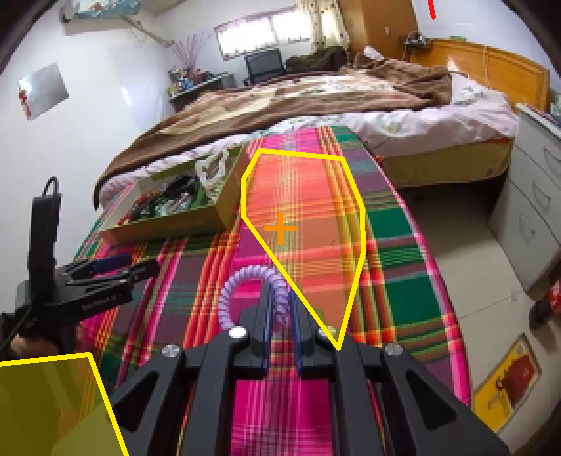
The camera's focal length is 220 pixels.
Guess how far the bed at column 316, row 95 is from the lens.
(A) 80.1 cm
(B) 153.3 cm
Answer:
A
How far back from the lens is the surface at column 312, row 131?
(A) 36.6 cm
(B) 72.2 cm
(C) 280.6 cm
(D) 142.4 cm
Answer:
A
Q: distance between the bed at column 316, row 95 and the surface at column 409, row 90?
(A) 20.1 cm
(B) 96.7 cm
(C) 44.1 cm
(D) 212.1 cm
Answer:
C
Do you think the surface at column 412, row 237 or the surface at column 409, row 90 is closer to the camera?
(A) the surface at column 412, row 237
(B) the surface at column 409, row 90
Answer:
A
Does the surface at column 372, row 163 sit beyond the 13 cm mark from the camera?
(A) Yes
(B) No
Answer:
A
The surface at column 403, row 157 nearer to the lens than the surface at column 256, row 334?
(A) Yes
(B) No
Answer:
B
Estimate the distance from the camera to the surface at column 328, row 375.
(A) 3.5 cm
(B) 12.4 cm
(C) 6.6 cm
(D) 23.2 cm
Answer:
C
